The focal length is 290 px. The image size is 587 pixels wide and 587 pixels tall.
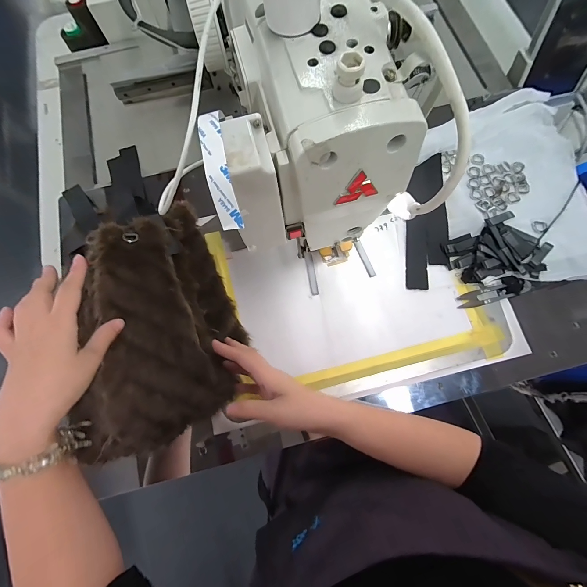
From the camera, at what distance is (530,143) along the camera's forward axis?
47.8 centimetres

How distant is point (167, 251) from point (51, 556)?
31.0 centimetres

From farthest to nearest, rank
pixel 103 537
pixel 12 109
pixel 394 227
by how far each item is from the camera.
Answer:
pixel 12 109
pixel 394 227
pixel 103 537

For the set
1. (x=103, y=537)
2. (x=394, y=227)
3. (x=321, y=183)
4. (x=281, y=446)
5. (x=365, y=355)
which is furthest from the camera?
(x=281, y=446)

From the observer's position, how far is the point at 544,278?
42.5 cm

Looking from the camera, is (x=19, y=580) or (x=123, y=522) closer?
(x=19, y=580)

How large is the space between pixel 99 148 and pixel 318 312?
1.598ft

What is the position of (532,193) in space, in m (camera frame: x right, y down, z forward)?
(0.372, -0.155, 0.456)

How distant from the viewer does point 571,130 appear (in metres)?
0.632

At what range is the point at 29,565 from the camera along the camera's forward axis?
23.6 cm

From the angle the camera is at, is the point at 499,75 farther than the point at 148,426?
Yes

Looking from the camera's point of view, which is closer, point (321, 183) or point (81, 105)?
point (321, 183)

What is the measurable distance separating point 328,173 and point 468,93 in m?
0.536

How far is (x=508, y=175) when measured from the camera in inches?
18.22

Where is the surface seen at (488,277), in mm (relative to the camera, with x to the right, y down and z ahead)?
(274, -23, 413)

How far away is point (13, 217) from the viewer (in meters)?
1.696

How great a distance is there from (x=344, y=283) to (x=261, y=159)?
0.259 meters

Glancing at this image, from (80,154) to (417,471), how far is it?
712 millimetres

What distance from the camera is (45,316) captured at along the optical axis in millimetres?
269

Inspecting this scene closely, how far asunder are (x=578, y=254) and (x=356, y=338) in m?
0.350

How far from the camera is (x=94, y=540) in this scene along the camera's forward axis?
273mm

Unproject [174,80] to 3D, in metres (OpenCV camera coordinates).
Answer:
(-0.195, -0.349, 0.481)

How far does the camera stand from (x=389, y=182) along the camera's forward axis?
241 millimetres
